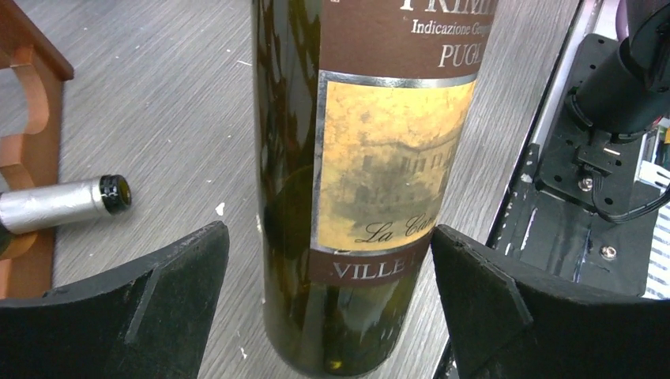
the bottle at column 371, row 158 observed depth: 9.5cm.
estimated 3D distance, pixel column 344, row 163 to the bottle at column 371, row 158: 0.8cm.
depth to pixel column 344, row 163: 9.7cm.
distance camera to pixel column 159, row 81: 31.9cm.
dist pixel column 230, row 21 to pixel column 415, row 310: 33.2cm.
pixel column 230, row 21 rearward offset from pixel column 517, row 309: 27.7cm.
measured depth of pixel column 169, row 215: 26.2cm.
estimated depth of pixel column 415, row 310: 23.7cm.
